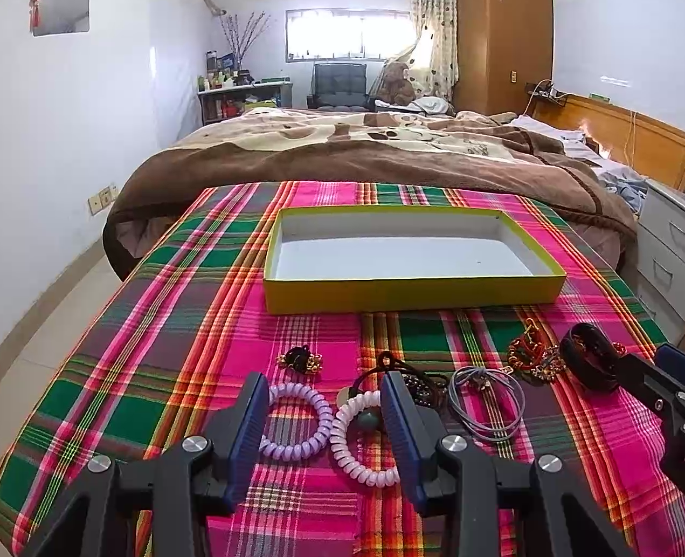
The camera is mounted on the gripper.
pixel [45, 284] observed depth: 99.4 centimetres.
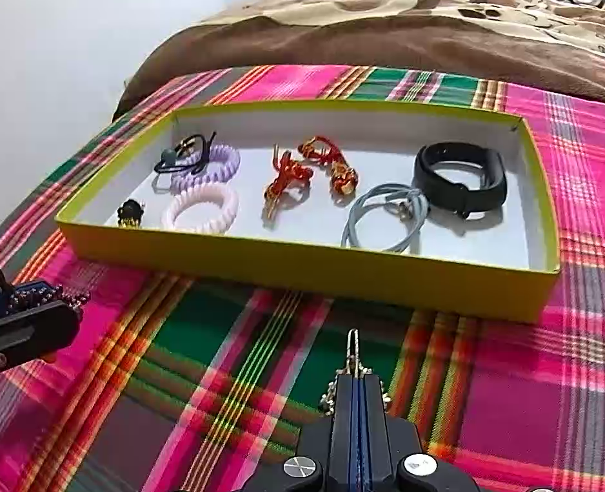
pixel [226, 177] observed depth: 26.7 centimetres.
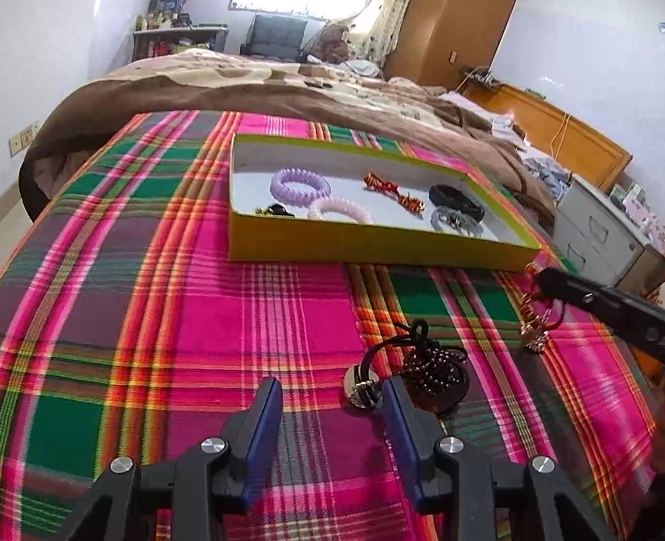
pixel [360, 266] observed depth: 21.2 centimetres.
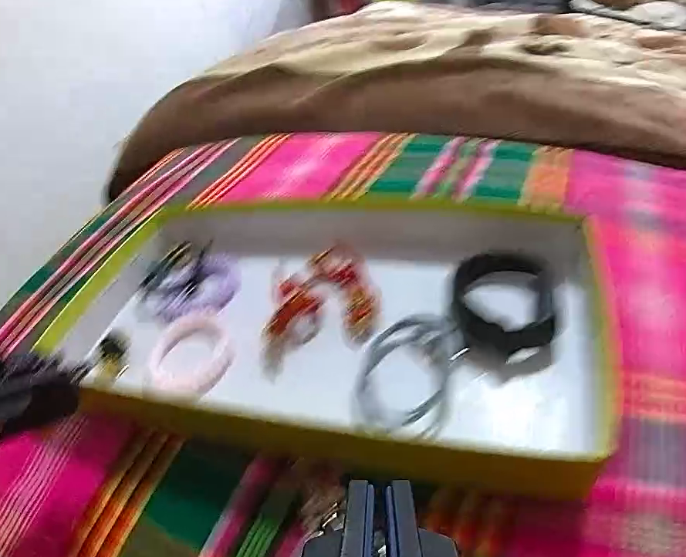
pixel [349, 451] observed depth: 16.0 centimetres.
